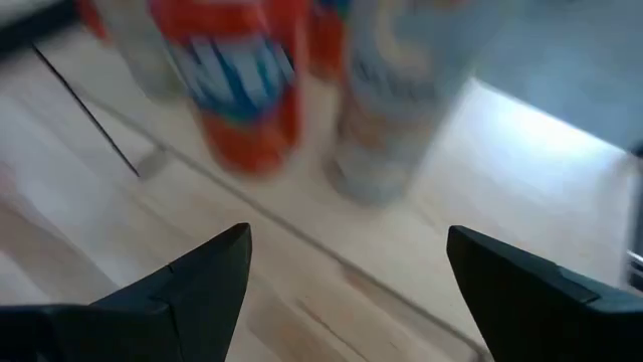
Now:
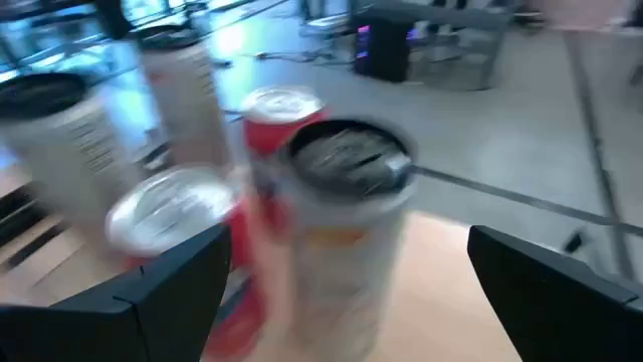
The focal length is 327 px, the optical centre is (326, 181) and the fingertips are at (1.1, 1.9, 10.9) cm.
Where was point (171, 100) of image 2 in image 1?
out of view
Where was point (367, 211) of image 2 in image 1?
out of view
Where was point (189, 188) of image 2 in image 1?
out of view
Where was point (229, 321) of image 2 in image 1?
[254, 128]
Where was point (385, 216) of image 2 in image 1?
out of view
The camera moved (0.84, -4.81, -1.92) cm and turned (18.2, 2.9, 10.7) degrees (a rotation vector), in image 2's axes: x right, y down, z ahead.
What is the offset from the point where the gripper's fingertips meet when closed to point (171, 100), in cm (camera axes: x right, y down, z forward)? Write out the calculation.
Same point in image 1: out of view, so can't triangulate
Estimated depth ≈ 23.6 cm
Right of the camera = (x - centre x) × depth / focal length = (171 - 326) × 23.6 / 327 = -11.2 cm
Down from the camera = (y - centre y) × depth / focal length = (100 - 181) × 23.6 / 327 = -5.8 cm
Offset = (right, down, depth) - fingertips = (-11.2, -5.8, 23.6) - (1.1, 1.9, 10.9) = (-12.3, -7.7, 12.7) cm
Is that point where the fingertips would close? no
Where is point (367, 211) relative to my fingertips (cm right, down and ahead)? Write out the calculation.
Same point in image 1: out of view, so can't triangulate
Estimated depth ≈ 11.2 cm
Right of the camera = (x - centre x) × depth / focal length = (367 - 326) × 11.2 / 327 = 1.4 cm
Down from the camera = (y - centre y) × depth / focal length = (211 - 181) × 11.2 / 327 = 1.0 cm
Offset = (right, down, depth) - fingertips = (1.4, 1.0, 11.2) - (1.1, 1.9, 10.9) = (0.3, -0.9, 0.3) cm
Is that point where the fingertips would close? maybe
